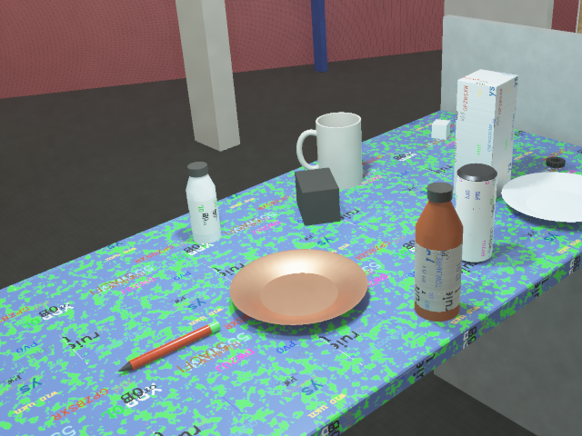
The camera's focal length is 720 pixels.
> How far from the camera would you say the box located at [486, 123] is?
A. 54.6 cm B. 112.2 cm C. 13.0 cm D. 26.6 cm
B
> Which is more close to camera, the mug located at [336, 147] or the bottle located at [438, 256]?
A. the bottle B. the mug
A
> How long would a straight line from the marker located at [171, 346] to the point at [570, 189] be?
A. 70.7 cm B. 128.0 cm C. 21.6 cm D. 39.0 cm
A
> distance camera the marker located at [171, 346]
A. 27.6 cm B. 15.5 cm C. 88.1 cm D. 49.3 cm
C
